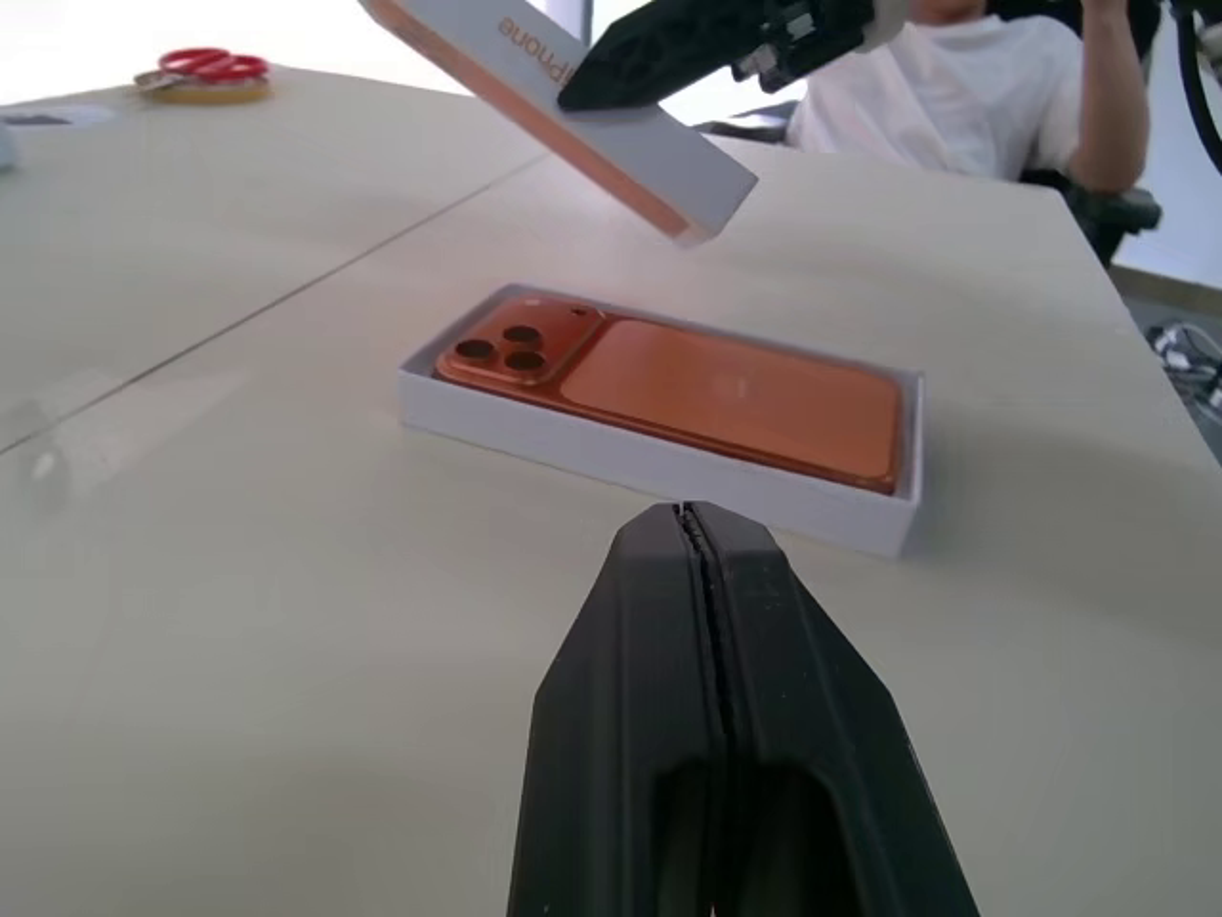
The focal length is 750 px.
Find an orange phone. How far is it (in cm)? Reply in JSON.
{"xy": [707, 390], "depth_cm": 26.6}
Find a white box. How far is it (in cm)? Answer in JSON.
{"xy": [837, 514], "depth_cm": 23.1}
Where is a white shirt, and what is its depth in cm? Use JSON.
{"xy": [978, 96], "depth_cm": 90.5}
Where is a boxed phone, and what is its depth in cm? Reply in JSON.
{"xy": [503, 48], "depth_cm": 24.7}
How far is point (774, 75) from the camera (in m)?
0.248
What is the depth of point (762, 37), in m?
0.238
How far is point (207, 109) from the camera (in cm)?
65.5
